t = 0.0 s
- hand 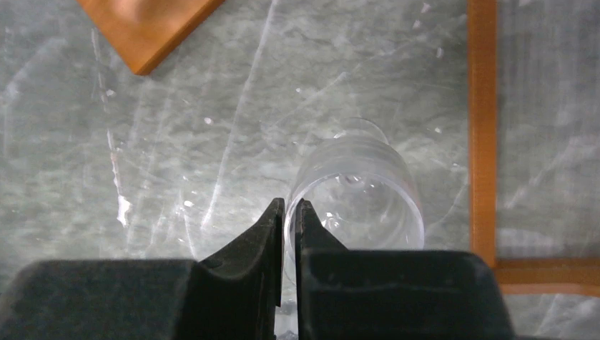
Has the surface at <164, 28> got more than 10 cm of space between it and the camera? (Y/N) Y
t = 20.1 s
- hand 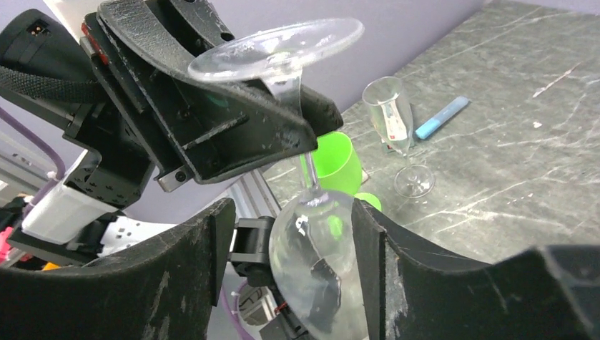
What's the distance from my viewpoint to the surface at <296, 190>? about 65.0 cm
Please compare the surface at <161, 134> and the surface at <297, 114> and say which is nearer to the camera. the surface at <297, 114>
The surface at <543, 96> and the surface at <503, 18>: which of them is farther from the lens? the surface at <503, 18>
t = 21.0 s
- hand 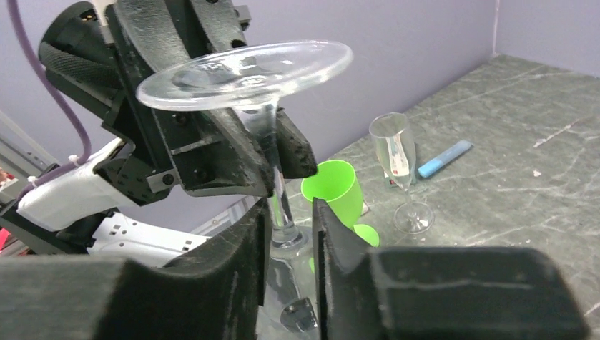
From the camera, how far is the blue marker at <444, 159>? about 58.9 cm
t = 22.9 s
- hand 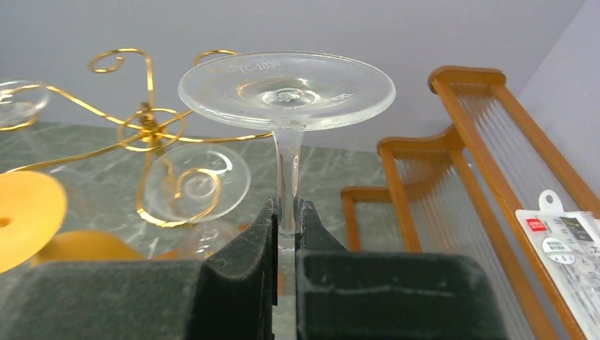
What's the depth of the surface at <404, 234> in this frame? about 41.4 cm
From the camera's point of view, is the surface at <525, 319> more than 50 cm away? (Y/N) N
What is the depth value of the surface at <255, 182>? about 65.8 cm
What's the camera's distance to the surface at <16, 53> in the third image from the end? about 19.0 cm
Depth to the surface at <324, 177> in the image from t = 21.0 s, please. about 47.7 cm
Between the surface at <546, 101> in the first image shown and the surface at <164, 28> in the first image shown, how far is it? about 34.1 cm
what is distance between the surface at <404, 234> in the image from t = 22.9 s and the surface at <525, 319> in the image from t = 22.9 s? about 16.2 cm
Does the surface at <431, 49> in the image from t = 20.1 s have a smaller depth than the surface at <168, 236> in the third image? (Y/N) N
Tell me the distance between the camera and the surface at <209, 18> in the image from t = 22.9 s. about 53.7 cm
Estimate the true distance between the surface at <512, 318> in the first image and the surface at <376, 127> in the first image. about 24.0 cm
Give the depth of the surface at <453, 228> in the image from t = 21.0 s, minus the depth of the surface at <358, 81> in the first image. 21.5 cm
